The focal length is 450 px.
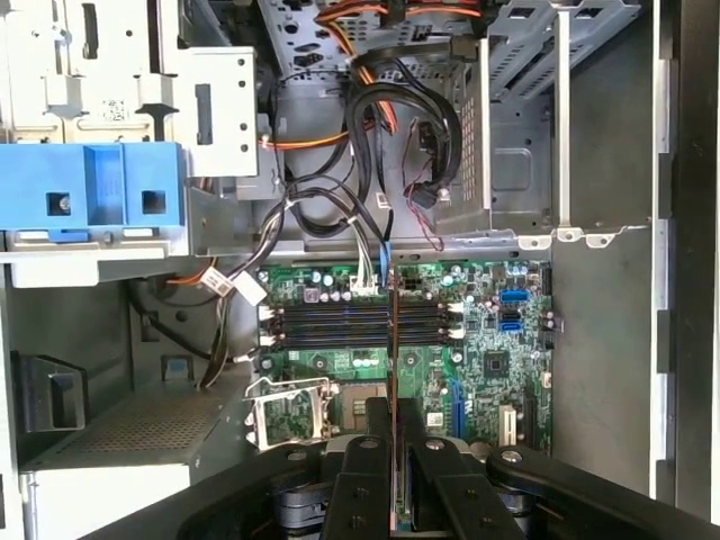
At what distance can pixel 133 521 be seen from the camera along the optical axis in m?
0.079

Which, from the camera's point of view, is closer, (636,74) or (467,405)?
(636,74)

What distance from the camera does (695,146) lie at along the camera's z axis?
0.209 meters

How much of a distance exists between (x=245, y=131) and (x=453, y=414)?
0.280m

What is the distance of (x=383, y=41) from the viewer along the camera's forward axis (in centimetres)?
28.9

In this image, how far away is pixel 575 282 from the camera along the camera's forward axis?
1.102ft

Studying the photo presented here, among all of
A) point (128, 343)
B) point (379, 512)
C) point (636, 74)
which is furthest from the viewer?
point (128, 343)

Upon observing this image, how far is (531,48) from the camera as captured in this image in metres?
0.267

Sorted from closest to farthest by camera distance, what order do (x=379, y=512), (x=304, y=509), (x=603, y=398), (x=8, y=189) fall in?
(x=379, y=512) → (x=304, y=509) → (x=8, y=189) → (x=603, y=398)

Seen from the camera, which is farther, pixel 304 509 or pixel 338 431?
pixel 338 431

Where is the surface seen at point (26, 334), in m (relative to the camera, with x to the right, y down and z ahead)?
(-0.173, 0.031, 0.227)

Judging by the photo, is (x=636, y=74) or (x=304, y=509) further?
(x=636, y=74)

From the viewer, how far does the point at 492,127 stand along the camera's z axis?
371mm

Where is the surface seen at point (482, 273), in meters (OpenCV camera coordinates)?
(0.099, -0.001, 0.365)

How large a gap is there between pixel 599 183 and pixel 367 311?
0.189 metres

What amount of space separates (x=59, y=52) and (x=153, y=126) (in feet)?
0.178

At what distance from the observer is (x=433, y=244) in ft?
1.228

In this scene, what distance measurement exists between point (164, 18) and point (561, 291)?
1.063ft

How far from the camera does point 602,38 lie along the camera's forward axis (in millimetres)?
255

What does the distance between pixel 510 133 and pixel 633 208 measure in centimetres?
14.2

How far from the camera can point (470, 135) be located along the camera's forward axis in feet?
0.850

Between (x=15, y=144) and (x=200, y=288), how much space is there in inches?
7.23

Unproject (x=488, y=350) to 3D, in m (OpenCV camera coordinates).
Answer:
(0.107, 0.063, 0.370)
